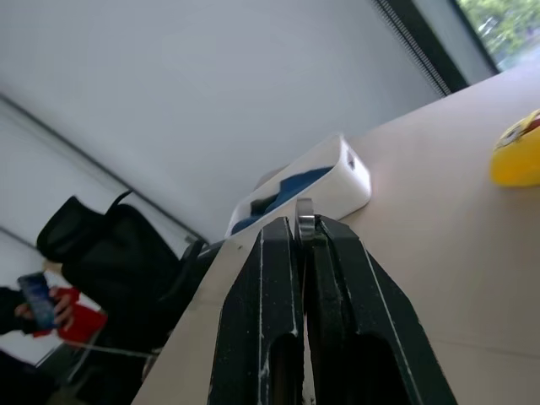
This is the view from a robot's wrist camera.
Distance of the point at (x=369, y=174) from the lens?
around 540 millimeters
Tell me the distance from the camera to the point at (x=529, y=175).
around 297 millimeters
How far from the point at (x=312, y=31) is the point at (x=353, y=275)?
around 858 millimeters
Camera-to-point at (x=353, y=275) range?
around 66 millimeters
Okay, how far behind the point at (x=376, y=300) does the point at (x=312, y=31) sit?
around 743 millimeters
